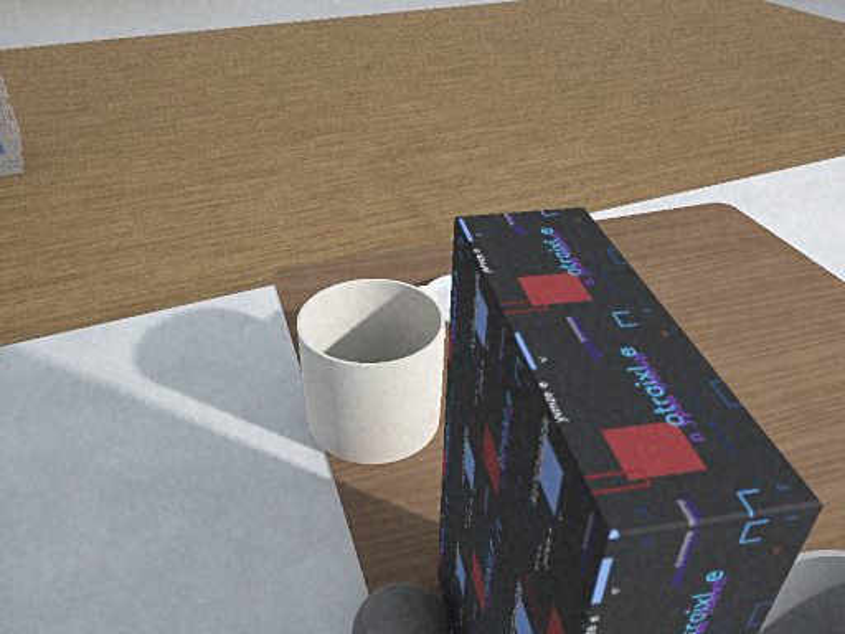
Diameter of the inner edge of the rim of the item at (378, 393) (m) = 0.082
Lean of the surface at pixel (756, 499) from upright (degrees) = 90
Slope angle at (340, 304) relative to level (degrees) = 90
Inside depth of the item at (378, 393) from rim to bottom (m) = 0.074
